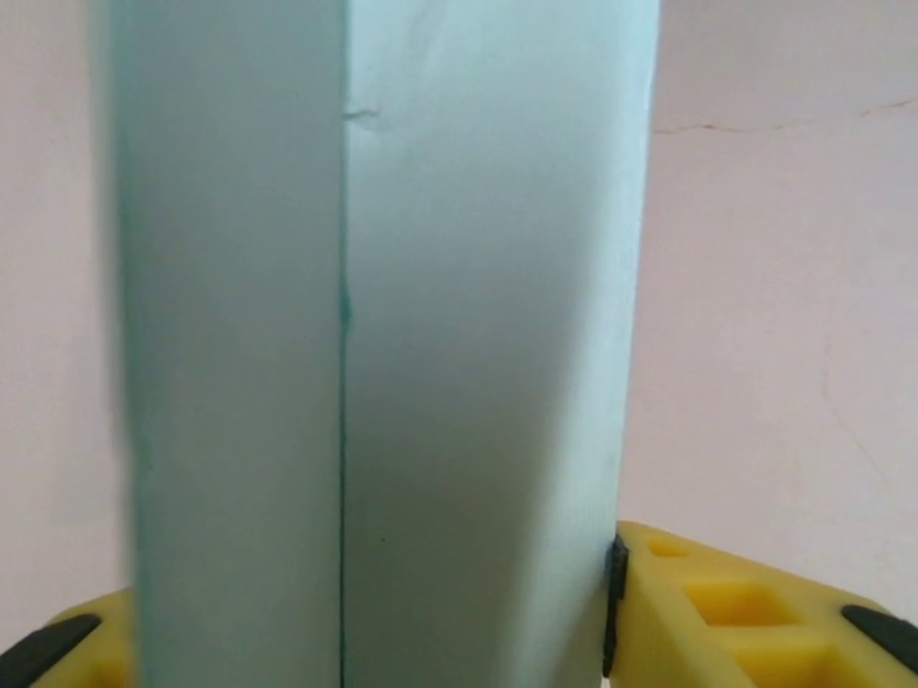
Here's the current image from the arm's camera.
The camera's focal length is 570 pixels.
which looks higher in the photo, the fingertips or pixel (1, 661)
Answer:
The fingertips.
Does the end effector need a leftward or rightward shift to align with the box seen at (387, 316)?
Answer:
Left.
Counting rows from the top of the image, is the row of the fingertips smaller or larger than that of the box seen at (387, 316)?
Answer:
Larger.
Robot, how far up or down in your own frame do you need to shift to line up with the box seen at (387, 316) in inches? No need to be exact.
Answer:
Up by 2 inches.
